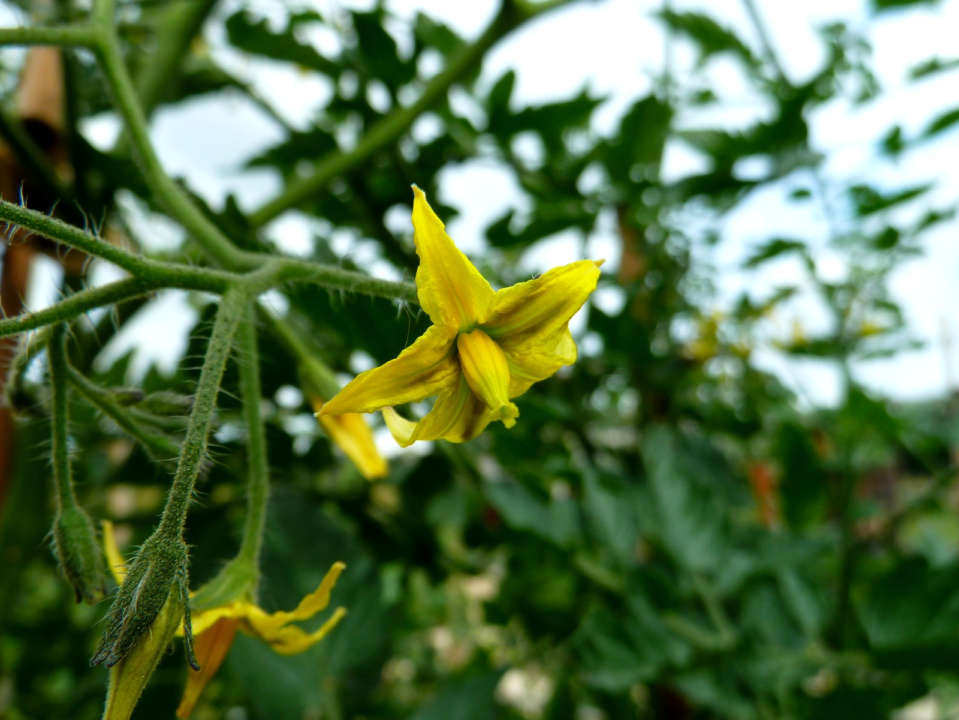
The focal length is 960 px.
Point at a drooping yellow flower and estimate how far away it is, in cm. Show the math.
Pixel: (470, 343)
Opposite edges: (320, 416), (600, 260)
Size in the image = √((600 - 320)² + (416 - 260)²) = 321 px
Actual size ≈ 2.4 cm
Distance = focal length · actual size / size in the image = 960 · 2.4 / 321 = 7.2 cm
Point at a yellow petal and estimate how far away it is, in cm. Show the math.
Pixel: (446, 273)
Opposite edges: (413, 185), (471, 327)
Size in the image = √((471 - 413)² + (327 - 185)²) = 153 px
Actual size ≈ 1.1 cm
Distance = focal length · actual size / size in the image = 960 · 1.1 / 153 = 6.9 cm
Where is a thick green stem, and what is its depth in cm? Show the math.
Pixel: (252, 441)
Opposite edges: (249, 306), (256, 566)
Size in the image = √((256 - 249)² + (566 - 306)²) = 260 px
Actual size ≈ 2.3 cm
Distance = focal length · actual size / size in the image = 960 · 2.3 / 260 = 8.5 cm
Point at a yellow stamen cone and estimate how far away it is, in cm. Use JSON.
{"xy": [487, 374], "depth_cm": 7.2}
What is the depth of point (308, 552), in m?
0.118
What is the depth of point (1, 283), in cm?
12.6
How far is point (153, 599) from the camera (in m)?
0.070
